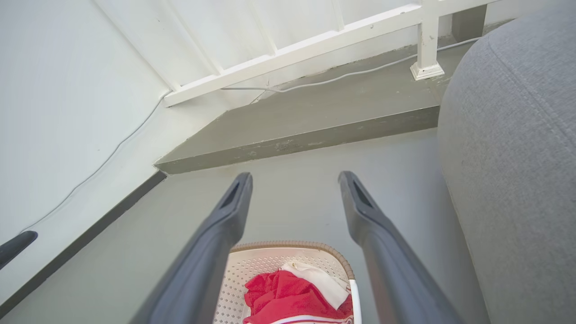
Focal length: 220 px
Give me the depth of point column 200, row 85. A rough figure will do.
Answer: 0.73 m, roughly.
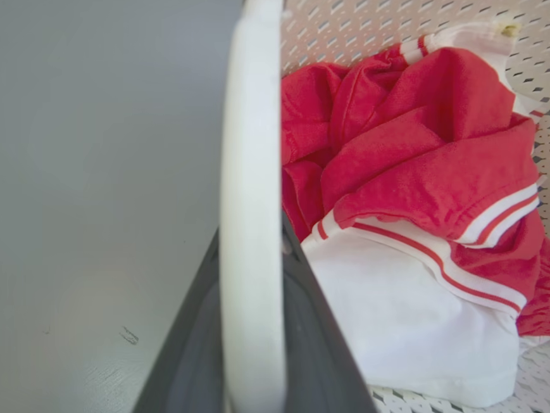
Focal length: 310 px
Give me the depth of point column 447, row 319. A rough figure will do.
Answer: 0.17 m, roughly.
